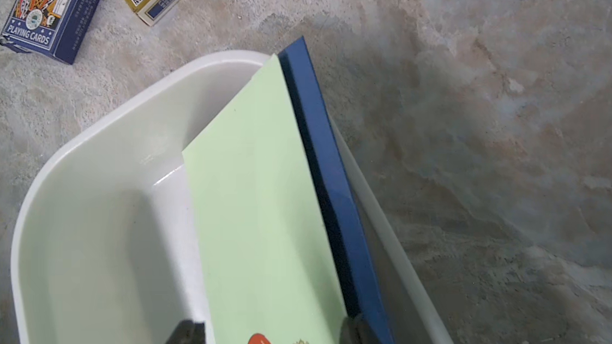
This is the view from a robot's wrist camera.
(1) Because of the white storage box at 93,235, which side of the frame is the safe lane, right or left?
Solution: right
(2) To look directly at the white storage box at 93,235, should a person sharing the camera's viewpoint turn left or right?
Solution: left
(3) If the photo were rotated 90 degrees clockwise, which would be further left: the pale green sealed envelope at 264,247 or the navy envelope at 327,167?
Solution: the pale green sealed envelope
